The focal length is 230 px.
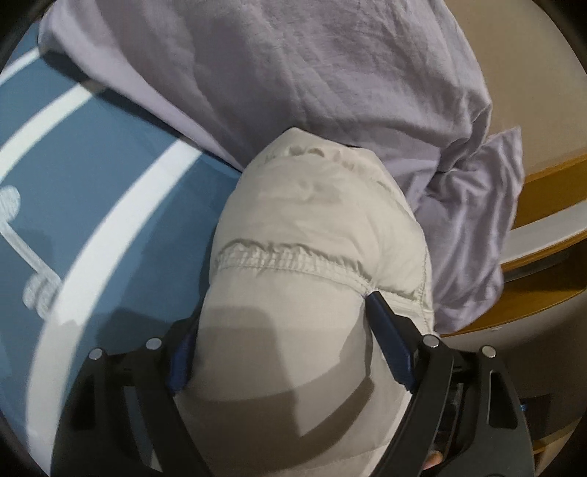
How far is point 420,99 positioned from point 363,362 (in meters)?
0.23

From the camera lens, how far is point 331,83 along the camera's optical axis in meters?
0.15

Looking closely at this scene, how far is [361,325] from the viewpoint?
103 mm

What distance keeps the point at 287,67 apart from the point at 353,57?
56 millimetres

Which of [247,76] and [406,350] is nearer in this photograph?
[406,350]

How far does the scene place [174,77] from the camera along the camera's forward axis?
0.455 feet

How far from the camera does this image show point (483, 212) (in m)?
0.27

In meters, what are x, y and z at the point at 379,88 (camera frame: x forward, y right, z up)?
(0.155, 0.076, 0.133)

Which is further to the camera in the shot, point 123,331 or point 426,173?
point 426,173

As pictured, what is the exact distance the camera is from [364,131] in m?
0.19

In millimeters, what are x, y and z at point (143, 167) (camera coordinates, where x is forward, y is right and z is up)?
(155, -128, 62)

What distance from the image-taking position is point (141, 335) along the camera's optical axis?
0.407 ft

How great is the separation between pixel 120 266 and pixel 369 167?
0.641 ft

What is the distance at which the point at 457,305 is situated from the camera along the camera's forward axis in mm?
426

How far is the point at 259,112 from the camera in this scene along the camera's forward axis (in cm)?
17.2

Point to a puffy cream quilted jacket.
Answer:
[315, 279]

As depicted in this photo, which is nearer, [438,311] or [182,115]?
[182,115]

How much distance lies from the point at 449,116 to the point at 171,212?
297 mm

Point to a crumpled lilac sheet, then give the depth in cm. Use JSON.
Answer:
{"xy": [330, 80], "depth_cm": 14.9}
